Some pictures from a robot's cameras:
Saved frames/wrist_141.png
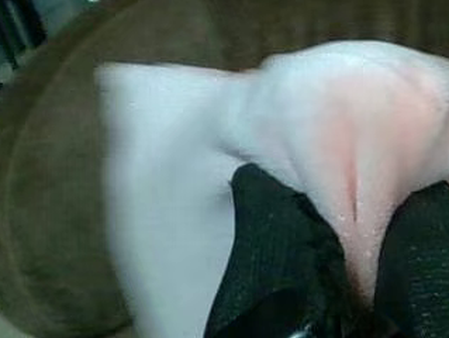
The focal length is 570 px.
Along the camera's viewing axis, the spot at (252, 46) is 62.9 cm out.
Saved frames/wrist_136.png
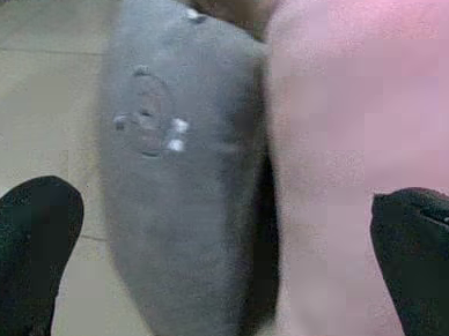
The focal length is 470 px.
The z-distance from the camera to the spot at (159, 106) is 39.9 cm.
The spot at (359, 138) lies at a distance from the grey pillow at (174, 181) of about 19.0 cm.
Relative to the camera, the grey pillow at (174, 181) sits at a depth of 40.3 cm.
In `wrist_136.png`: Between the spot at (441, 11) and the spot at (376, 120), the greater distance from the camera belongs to the spot at (376, 120).
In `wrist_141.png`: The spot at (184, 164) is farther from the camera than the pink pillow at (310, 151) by 5.2 cm.
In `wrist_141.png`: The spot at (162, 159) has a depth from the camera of 13.7 cm.
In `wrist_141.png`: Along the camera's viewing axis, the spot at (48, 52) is 63.4 cm out.
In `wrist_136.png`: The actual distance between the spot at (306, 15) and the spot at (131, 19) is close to 27.0 cm.
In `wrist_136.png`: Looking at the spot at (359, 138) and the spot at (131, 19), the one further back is the spot at (131, 19).
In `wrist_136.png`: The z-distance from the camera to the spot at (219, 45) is 37.8 cm.
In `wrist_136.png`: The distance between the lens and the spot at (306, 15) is 25.2 cm.
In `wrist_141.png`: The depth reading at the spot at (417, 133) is 7.4 cm.
